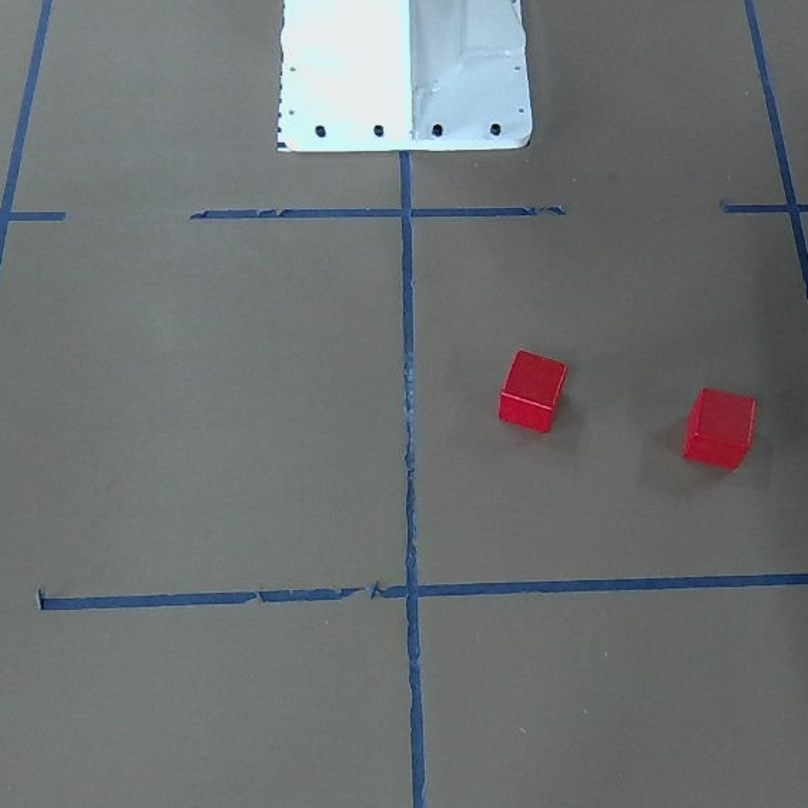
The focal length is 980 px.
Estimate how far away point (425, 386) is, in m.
0.918
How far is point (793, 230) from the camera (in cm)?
101.2
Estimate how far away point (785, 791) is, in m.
0.780
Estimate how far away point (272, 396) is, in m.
0.908
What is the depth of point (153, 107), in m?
1.035
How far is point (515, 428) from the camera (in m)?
0.896
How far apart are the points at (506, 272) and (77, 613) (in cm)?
50.2
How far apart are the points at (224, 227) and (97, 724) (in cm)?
48.8
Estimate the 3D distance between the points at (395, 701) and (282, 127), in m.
0.606
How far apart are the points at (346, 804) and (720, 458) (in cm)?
43.3
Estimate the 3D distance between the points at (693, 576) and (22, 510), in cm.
58.3
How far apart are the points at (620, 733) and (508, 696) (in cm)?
9.5
